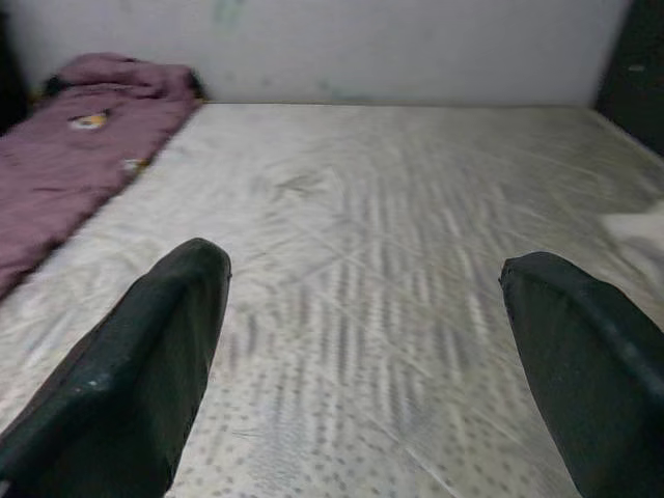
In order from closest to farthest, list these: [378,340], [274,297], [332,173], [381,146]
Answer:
[378,340]
[274,297]
[332,173]
[381,146]

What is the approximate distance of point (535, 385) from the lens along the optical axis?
0.090 metres

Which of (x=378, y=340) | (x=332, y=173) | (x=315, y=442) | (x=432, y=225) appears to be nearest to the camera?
(x=315, y=442)

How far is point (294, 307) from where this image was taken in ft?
2.090

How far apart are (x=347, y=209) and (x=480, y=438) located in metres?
0.497

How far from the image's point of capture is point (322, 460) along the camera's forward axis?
0.455 meters

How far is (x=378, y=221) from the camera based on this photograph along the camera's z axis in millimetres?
819

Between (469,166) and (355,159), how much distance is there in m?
0.271

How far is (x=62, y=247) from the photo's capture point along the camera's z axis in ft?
2.538

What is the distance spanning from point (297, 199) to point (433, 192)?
0.290 m

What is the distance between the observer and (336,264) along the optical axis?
0.717m

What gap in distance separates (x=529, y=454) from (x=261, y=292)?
16.29 inches

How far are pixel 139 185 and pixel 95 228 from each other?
0.549 ft

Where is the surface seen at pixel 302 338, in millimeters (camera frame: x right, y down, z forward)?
(-41, 129, 589)

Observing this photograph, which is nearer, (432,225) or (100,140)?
(432,225)

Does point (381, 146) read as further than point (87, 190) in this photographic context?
Yes

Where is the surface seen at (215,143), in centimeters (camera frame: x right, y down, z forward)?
(-30.8, -27.0, 112.2)

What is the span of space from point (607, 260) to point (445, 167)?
40.0cm

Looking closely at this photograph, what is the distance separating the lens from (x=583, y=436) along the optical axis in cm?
7.3

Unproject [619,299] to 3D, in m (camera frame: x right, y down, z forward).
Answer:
(0.049, 0.009, 0.073)

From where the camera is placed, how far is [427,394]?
51.7 centimetres

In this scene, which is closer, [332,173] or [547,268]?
[547,268]

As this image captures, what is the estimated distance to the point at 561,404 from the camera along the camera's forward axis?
0.262ft
